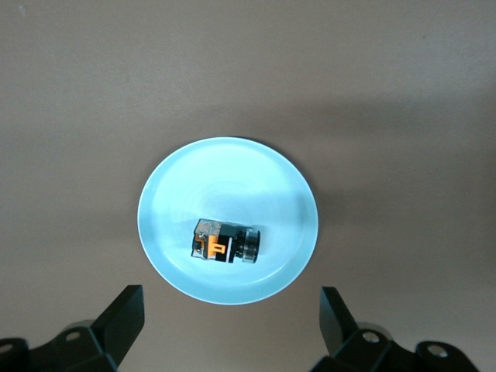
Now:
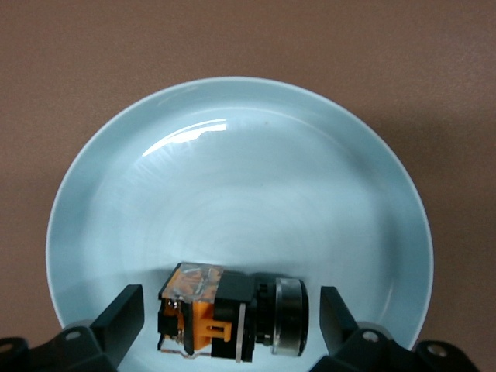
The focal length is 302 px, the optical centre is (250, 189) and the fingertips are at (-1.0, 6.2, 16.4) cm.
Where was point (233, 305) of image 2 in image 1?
[226, 238]
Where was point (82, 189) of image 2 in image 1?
[156, 181]
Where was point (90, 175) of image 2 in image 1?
[160, 175]
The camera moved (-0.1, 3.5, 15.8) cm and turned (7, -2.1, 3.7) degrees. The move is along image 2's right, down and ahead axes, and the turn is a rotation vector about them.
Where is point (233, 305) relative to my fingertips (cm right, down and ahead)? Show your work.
Match in image 1: (226, 238)
Lens distortion: small
With the camera's turn undone = (226, 238) rotated by (-7, 2.1, -3.7) degrees = (241, 278)
Parallax in y = 278 - 305 = -27 px
Pixels from centre = 278 - 189 = 89 px
Depth = (focal length × move down - pixels from centre × move ahead) / parallax = (302 × 3.5 - 89 × 15.8) / (-27) = (1057 - 1406.2) / (-27) = -349.2 / (-27) = 12.9 cm
Right of the camera = (x - centre x) × depth / focal length = (233 - 250) × 12.9 / 302 = -0.7 cm
Down from the camera = (y - centre y) × depth / focal length = (305 - 189) × 12.9 / 302 = 5.0 cm
From the fingertips = (right, down, depth) - fingertips = (-0.7, 5.0, 12.9) - (-1.0, 6.2, 16.4) = (0.3, -1.2, -3.5) cm
Is that point where the fingertips would close? maybe
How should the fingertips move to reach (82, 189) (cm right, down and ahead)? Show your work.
Match in image 1: (156, 181)
Lens distortion: small
With the camera's turn undone = (156, 181) rotated by (-7, 2.1, -3.7) degrees = (168, 224)
Parallax in x = 168 - 82 = 86 px
Pixels from centre = 168 - 250 = -82 px
Depth = (focal length × move right - pixels from centre × move ahead) / parallax = (302 × (-0.1) - (-82) × 15.8) / 86 = (-30.2 - (-1295.6)) / 86 = 1265.4 / 86 = 14.7 cm
Right of the camera = (x - centre x) × depth / focal length = (82 - 250) × 14.7 / 302 = -8.2 cm
Down from the camera = (y - centre y) × depth / focal length = (189 - 189) × 14.7 / 302 = 0.0 cm
From the fingertips = (right, down, depth) - fingertips = (-8.2, 0.0, 14.7) - (-1.0, 6.2, 16.4) = (-7.2, -6.2, -1.7) cm
Is that point where the fingertips would close? no
